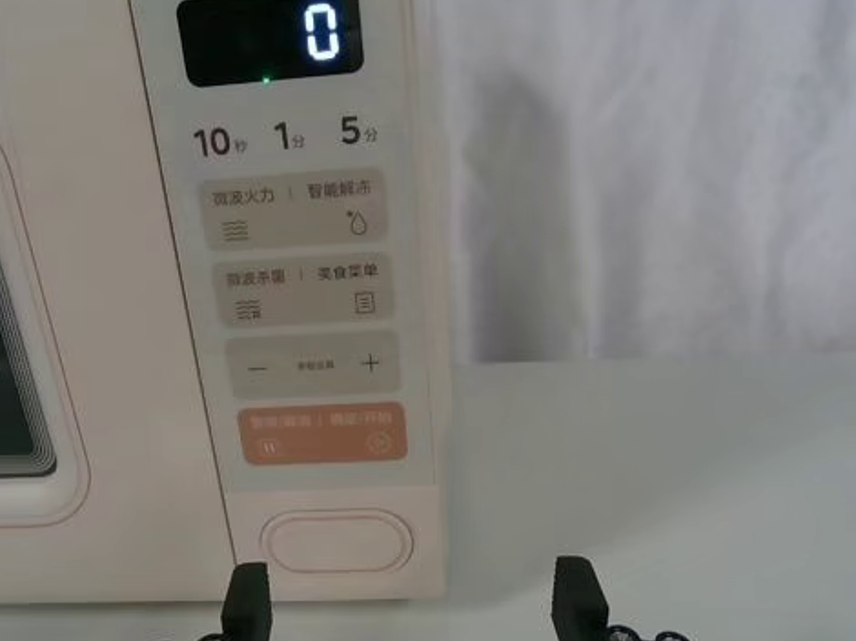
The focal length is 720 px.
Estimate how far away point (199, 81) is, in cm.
21.1
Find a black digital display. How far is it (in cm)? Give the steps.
Location: (266, 33)
Edges: (183, 45), (359, 27)
Span in the image = √((359 − 183)² + (45 − 27)²) = 177 px
Physical span ≈ 5.1 cm
Depth = focal length × physical span ÷ span in the image = 720 × 5.1 ÷ 177 = 20.7 cm
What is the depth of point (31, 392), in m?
0.260
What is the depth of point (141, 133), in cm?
21.9
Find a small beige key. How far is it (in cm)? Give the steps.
Location: (301, 215)
Edges: (203, 215), (385, 204)
Span in the image = √((385 − 203)² + (215 − 204)²) = 182 px
Physical span ≈ 5.7 cm
Depth = focal length × physical span ÷ span in the image = 720 × 5.7 ÷ 182 = 22.5 cm
